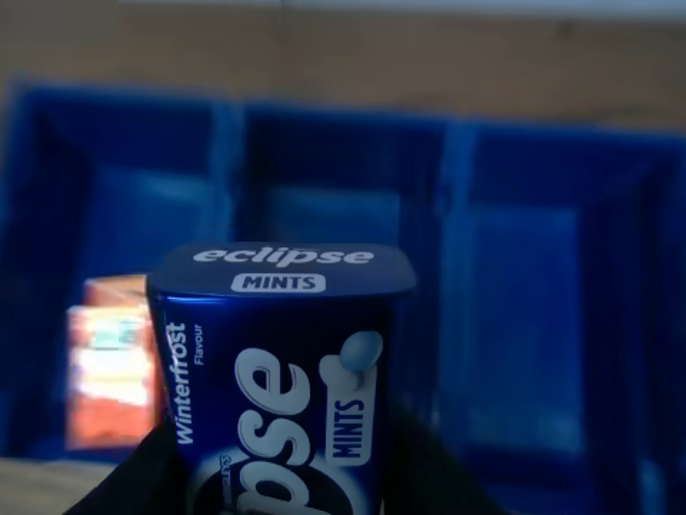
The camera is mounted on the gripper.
Prompt: Q: distance between the spot at pixel column 675, row 396 and the spot at pixel column 263, row 148 in millimetres? A rough figure will do. Digits only.
Response: 208

Prompt: What depth would a depth sensor at the camera report for the spot at pixel column 19, row 321 in millimetres? A rough figure will do. Digits only.
Response: 191

Prompt: Give me the range from the camera to the spot at pixel column 287, row 351. (Unit: millimetres) A rough figure will do. Digits only.
Response: 61

Prompt: At what distance from the camera does the spot at pixel column 9, row 43 appear in millimetres? A rough figure will do. Digits only.
Response: 293

Prompt: Please report the distance between the lens and the spot at pixel column 263, row 148. (Unit: millimetres) A rough figure will do. Digits only.
Response: 233

Prompt: what is distance of the spot at pixel column 675, row 396 to the camera
(Unit: millimetres) A rough figure will do. Digits only.
Response: 200

Prompt: Which is the closer of the two, the spot at pixel column 580, row 166 or the spot at pixel column 299, row 391?
Response: spot at pixel column 299, row 391

